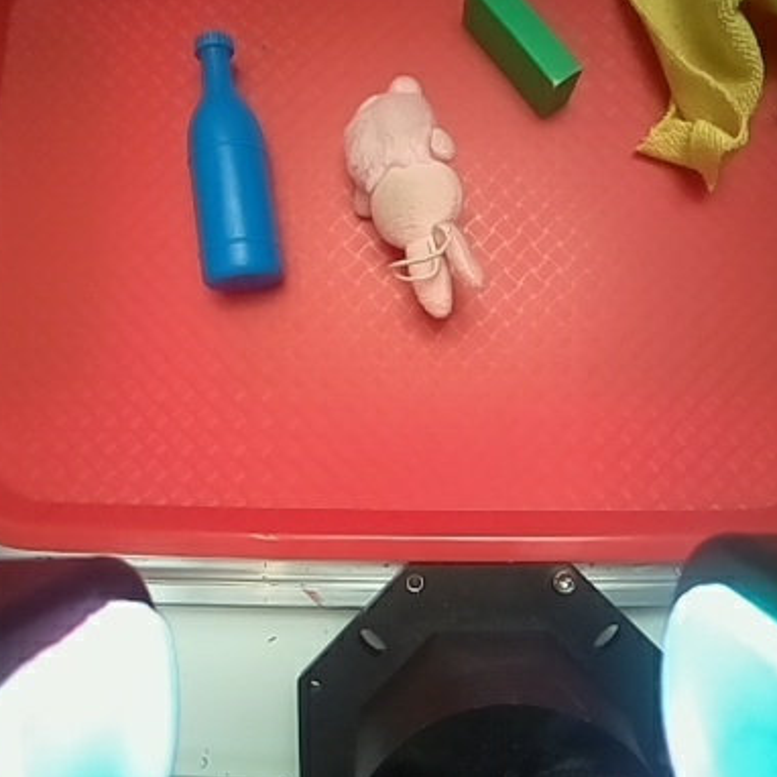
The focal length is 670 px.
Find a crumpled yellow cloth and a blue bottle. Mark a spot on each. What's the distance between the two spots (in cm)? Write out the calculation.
Crumpled yellow cloth: at (735, 35), depth ≈ 26.6 cm
Blue bottle: at (234, 192), depth ≈ 27.1 cm
Offset in the image plane ≈ 21.5 cm
Depth offset = 27.1 − 26.6 = 0.5 cm
Distance = √(offset in the image plane² + depth offset²) = √(21.5² + 0.5²) = 21.5 cm
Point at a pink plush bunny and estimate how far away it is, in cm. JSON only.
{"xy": [407, 192], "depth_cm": 25.7}
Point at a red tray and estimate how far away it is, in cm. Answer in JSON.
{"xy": [387, 452], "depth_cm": 28.9}
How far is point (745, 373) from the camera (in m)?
0.288
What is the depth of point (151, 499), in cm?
29.0
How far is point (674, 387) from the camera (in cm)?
28.8
